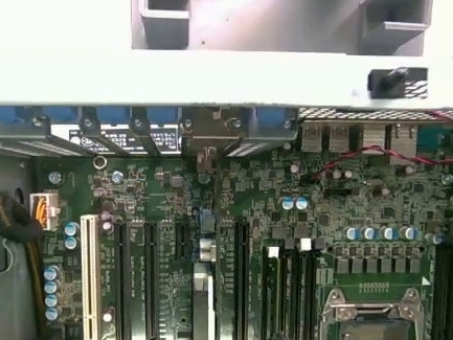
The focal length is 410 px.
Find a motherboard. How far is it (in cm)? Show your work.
Location: (304, 241)
Endpoints: (49, 323), (435, 277)
Size in the image = √((435 − 49)² + (323 − 277)²) = 389 px
Real size ≈ 27.5 cm
Depth = focal length × real size / size in the image = 410 × 27.5 / 389 = 29.0 cm
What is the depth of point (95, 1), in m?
0.282
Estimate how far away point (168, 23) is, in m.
0.253
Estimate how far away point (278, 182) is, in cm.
28.1
